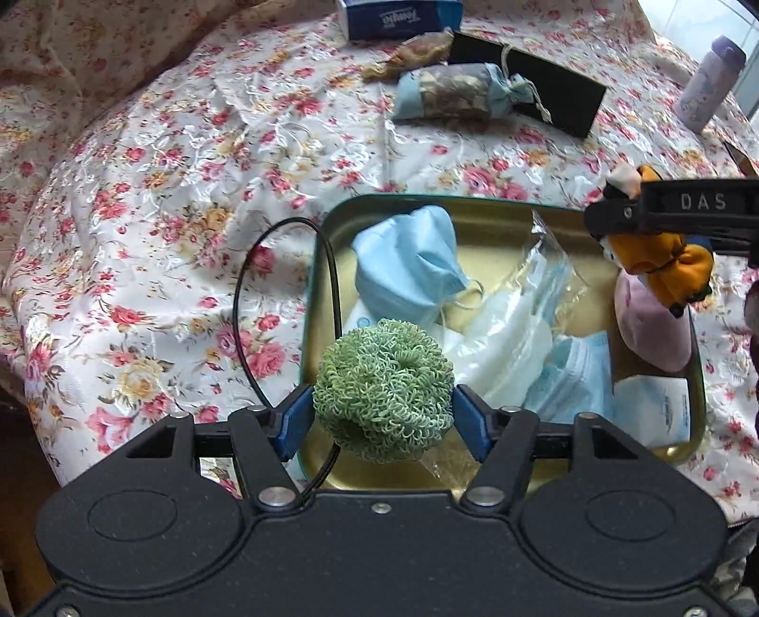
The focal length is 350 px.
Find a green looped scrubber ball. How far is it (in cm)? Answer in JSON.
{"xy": [383, 386], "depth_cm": 12.3}
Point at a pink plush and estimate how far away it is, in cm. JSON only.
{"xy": [660, 337], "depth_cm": 19.2}
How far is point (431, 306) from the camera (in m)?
0.198
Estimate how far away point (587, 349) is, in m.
0.183
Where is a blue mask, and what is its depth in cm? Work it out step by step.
Pixel: (409, 273)
Edges: (356, 288), (456, 256)
Span in the image = sqrt((456 - 356)**2 + (288 - 256)**2) = 105 px
Real span ~ 6.2 cm
Depth = focal length * real span / span in the image = 350 * 6.2 / 105 = 20.7 cm
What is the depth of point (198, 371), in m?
0.190
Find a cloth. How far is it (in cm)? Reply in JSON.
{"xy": [143, 221], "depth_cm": 25.9}
